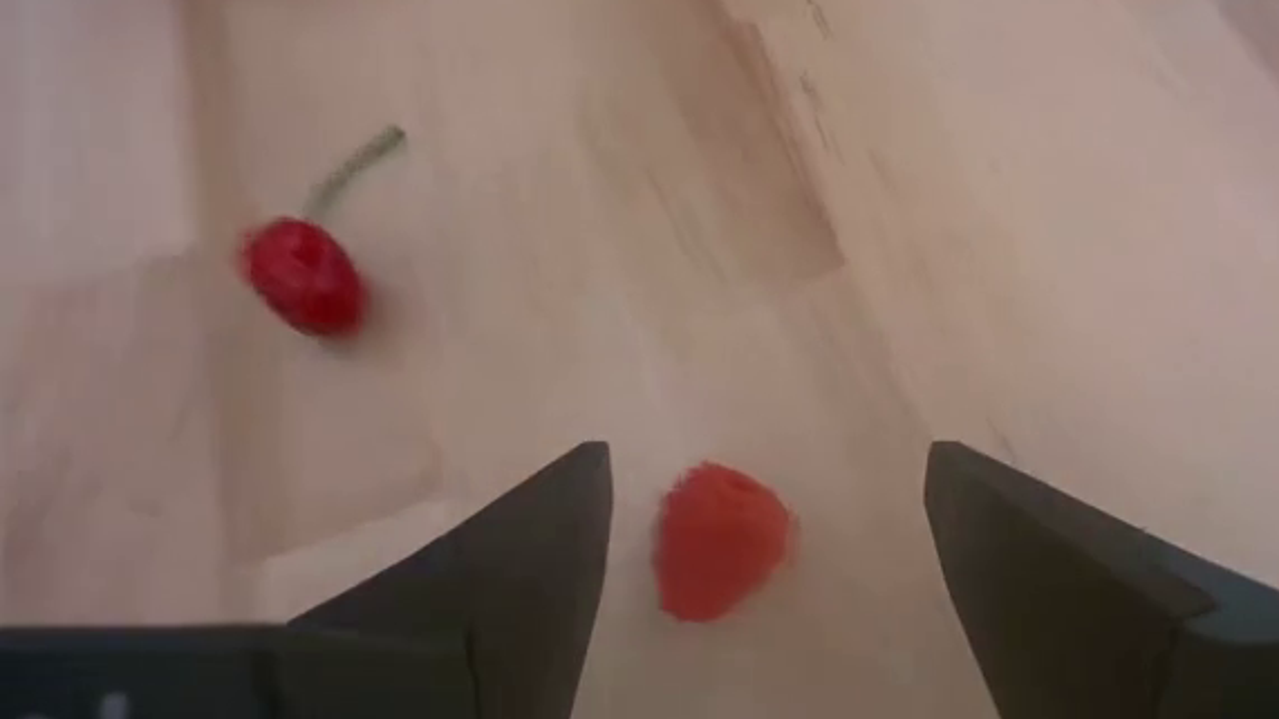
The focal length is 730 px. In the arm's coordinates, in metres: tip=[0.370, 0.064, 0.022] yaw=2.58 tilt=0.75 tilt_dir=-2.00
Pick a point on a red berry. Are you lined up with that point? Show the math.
Red berry: at (301, 272)
Spot straight below the gripper: (785, 499)
Error right in the image ~ -0.094 m
Error up in the image ~ 0.042 m
Image right, in the arm's axes = (cos(yaw), sin(yaw)) = (cos(2.58), sin(2.58)) = (-0.846, 0.533)
Image up, in the arm's axes = (-sin(yaw), cos(yaw)) = (-0.533, -0.846)
Move = error right * image right + error up * image up = -0.094 * (-0.846, 0.533) + 0.042 * (-0.533, -0.846) = (0.057, -0.086) m
New position = tip + move = (0.370, 0.064) + (0.057, -0.086) = (0.427, -0.022) m
Length of the move = sqrt(0.057**2 + (-0.086)**2) = 0.103 m
Lined up (within 0.02 m)? 0.103 >= 0.02, so no
